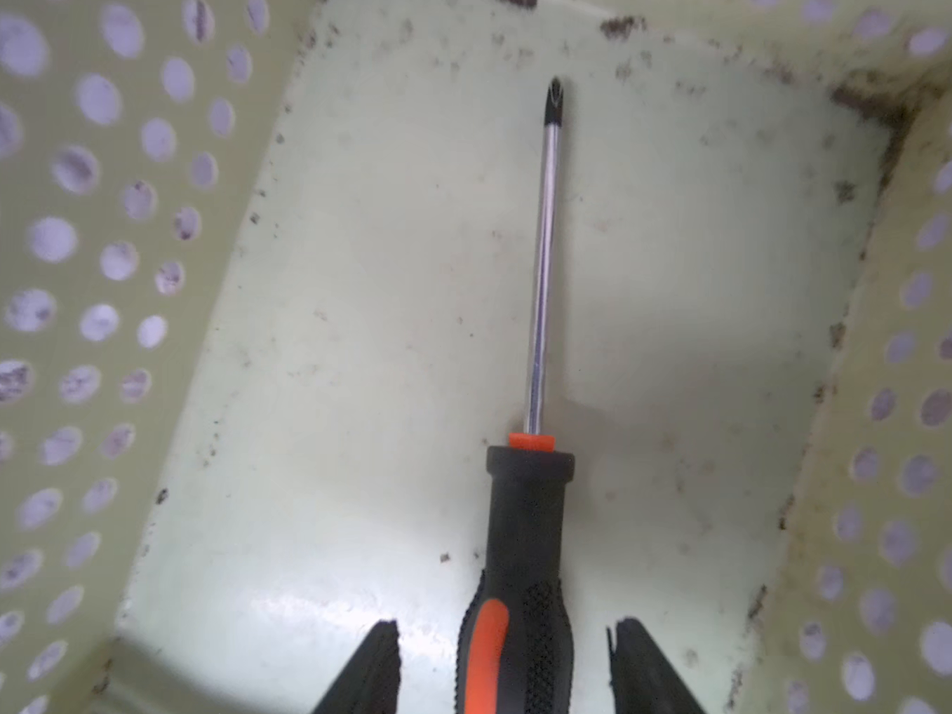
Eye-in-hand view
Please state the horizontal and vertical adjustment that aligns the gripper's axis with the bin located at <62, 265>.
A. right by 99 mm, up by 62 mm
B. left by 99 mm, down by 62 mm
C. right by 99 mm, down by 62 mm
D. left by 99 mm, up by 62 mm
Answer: D. left by 99 mm, up by 62 mm
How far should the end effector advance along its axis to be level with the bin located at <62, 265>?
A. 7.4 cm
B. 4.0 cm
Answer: B. 4.0 cm
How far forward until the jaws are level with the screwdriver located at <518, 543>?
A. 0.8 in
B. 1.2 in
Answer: B. 1.2 in
